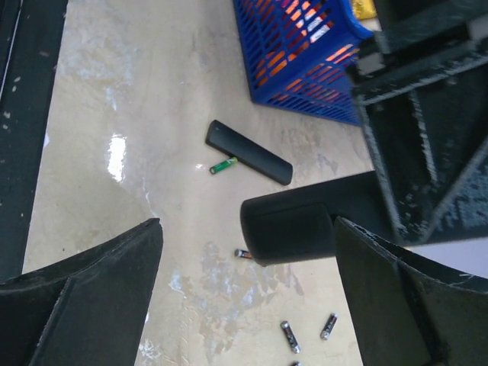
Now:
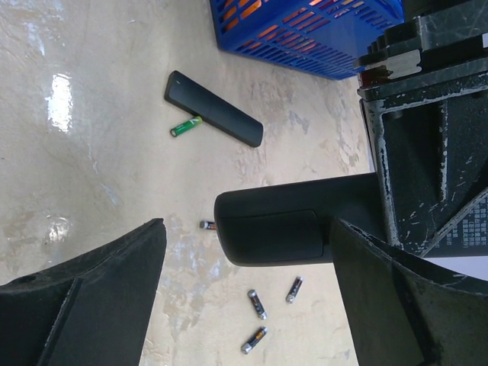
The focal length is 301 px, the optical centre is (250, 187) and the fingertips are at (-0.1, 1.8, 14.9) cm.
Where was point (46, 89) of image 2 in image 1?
[115, 135]
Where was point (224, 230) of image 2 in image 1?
[248, 231]
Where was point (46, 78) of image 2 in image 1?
[116, 127]
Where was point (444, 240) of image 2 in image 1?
[445, 222]
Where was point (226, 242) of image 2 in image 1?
[250, 243]
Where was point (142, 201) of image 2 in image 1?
[184, 228]
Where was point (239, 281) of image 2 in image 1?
[271, 311]
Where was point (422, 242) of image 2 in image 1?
[421, 222]
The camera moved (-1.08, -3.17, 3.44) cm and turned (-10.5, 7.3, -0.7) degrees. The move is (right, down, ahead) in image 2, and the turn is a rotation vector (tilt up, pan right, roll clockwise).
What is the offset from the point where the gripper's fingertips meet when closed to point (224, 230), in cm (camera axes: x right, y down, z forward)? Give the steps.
Same point in image 1: (248, 231)
Lens distortion: small
Without the rotation = (248, 231) rotated by (10.5, -7.3, 0.7) degrees = (209, 175)
Parallax in y = 175 − 230 = -55 px
Pixels from centre = 175 − 187 = -12 px
Depth = (focal length × move down − pixels from centre × move ahead) ÷ parallax = (301 × (-3.17) − (-12) × 3.44) ÷ (-55) = (-954.17 − (-41.28)) ÷ (-55) = -912.89 ÷ (-55) = 16.6 cm
Right of the camera = (x − centre x) × depth ÷ focal length = (224 − 250) × 16.6 ÷ 301 = -1.4 cm
Down from the camera = (y − centre y) × depth ÷ focal length = (230 − 187) × 16.6 ÷ 301 = 2.4 cm
From the fingertips = (right, down, depth) − fingertips = (-1.4, 2.4, 16.6) − (-0.1, 1.8, 14.9) = (-1.3, 0.6, 1.7) cm
Is that point where the fingertips would close? maybe
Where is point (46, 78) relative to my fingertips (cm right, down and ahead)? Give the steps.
Same point in image 1: (116, 127)
Lens distortion: small
Without the rotation = (116, 127) rotated by (10.5, -7.3, 0.7) degrees = (58, 58)
Parallax in y = 58 − 78 = -20 px
Pixels from centre = 58 − 187 = -129 px
Depth = (focal length × move down − pixels from centre × move ahead) ÷ parallax = (301 × (-3.17) − (-129) × 3.44) ÷ (-20) = (-954.17 − (-443.76)) ÷ (-20) = -510.41 ÷ (-20) = 25.5 cm
Right of the camera ≈ -17.5 cm
Down from the camera ≈ -9.4 cm
From the fingertips = (right, down, depth) − fingertips = (-17.5, -9.4, 25.5) − (-0.1, 1.8, 14.9) = (-17.4, -11.2, 10.6) cm
Is that point where the fingertips would close? no
